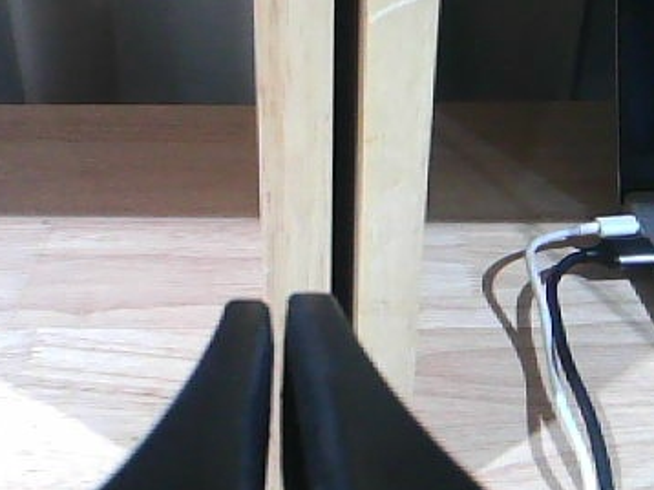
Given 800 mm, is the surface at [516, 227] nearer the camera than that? yes
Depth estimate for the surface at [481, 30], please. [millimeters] 596
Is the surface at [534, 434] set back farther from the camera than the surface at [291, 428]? yes
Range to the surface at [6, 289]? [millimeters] 387
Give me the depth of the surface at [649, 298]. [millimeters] 390
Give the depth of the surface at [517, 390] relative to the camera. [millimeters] 346
